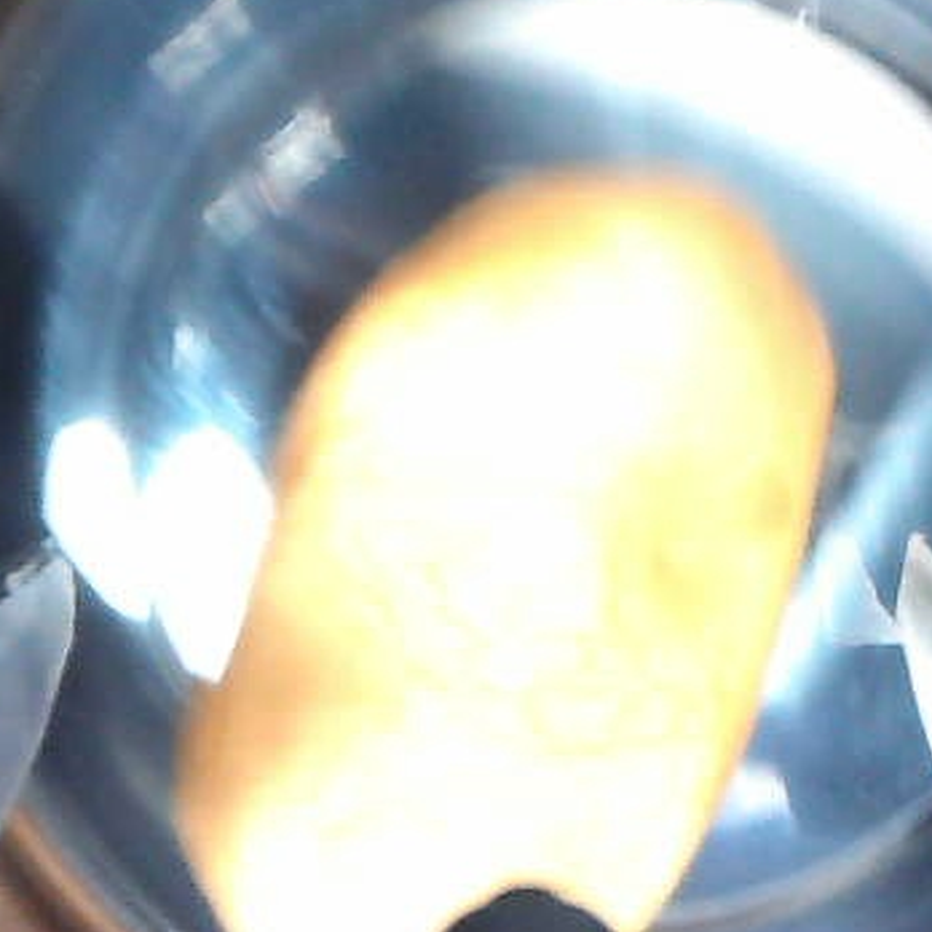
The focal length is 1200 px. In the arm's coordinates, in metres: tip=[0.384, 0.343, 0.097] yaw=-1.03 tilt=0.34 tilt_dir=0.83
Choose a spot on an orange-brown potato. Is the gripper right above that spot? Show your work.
Orange-brown potato: pixel (518, 579)
Spot straight below the gripper: (510, 577)
Gap right in the image ≈ 0.003 m
Gap up in the image ≈ 0.007 m
Image right, in the arm's axes = (cos(yaw), sin(yaw)) = (cos(-1.03), sin(-1.03)) = (0.515, -0.857)
Image up, in the arm's axes = (-sin(yaw), cos(yaw)) = (0.857, 0.515)
Move = gap right × image right + gap up × image up = 0.003 × (0.515, -0.857) + 0.007 × (0.857, 0.515) = (0.008, 0.001) m
Goal = tip + move = (0.384, 0.343) + (0.008, 0.001) = (0.392, 0.344) m
Length of the move = √(0.008² + 0.001²) = 0.008 m
Lined up (within 0.02 m)? 0.008 < 0.02, so yes
